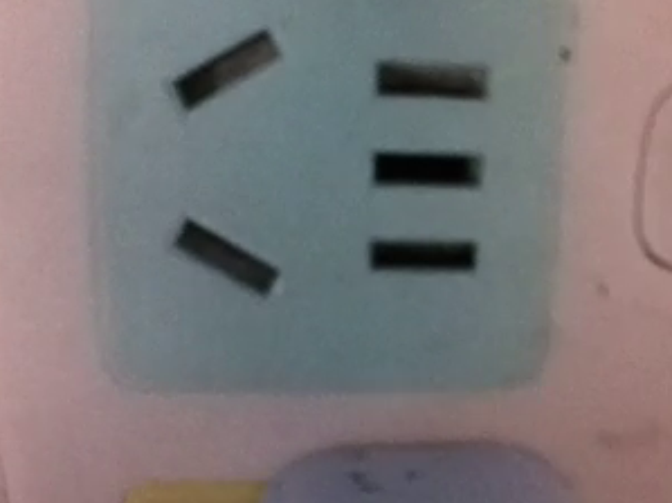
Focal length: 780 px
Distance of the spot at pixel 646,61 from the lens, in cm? 5.1
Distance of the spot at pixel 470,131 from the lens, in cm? 5.2
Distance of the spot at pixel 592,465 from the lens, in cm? 5.9
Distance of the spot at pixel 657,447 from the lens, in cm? 5.9
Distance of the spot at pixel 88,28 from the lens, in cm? 5.1
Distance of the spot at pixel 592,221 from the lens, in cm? 5.4
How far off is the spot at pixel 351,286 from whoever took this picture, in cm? 5.5
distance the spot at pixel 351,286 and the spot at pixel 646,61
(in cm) 2.7
